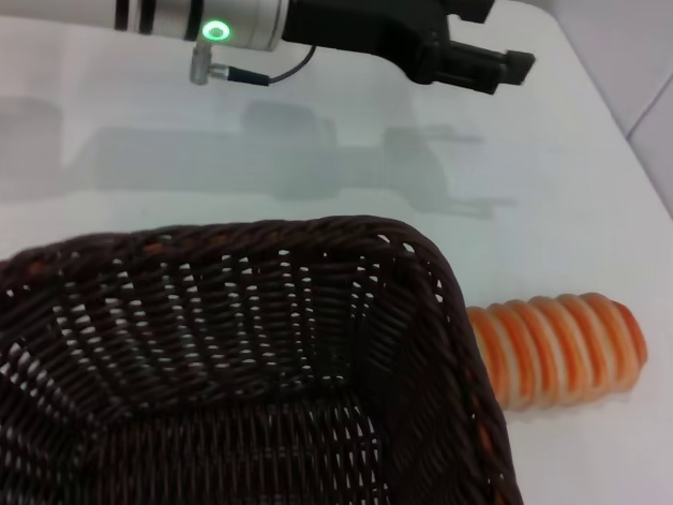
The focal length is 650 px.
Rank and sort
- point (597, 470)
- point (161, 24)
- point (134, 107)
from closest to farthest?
point (161, 24), point (597, 470), point (134, 107)

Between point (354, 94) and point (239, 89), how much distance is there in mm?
91

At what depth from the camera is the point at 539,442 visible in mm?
365

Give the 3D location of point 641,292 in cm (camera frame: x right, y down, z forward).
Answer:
(21.3, 2.8, 45.4)

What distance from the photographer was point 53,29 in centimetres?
49.0

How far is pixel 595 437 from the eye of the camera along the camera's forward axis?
14.74 inches

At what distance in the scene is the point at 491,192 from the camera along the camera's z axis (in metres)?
0.484

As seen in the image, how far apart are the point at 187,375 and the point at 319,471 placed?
8.2 centimetres

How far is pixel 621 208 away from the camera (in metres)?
0.503

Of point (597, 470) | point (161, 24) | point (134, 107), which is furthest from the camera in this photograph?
point (134, 107)

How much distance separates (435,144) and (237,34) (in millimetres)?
250

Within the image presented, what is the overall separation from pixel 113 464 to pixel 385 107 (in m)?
0.331

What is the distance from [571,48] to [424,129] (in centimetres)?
23.3

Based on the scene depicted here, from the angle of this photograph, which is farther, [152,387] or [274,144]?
[274,144]

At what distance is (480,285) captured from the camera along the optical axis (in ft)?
1.393

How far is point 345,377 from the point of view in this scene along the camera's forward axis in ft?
1.185

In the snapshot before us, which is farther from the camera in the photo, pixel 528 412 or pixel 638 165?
pixel 638 165

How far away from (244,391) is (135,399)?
0.054 m

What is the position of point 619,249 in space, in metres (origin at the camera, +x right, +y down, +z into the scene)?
(0.207, -0.002, 0.476)

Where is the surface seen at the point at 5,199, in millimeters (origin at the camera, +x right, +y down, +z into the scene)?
(-196, -31, 391)

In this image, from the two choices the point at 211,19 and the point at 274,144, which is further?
the point at 274,144

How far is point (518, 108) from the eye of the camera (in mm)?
557

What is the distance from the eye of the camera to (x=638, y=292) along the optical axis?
0.453 m
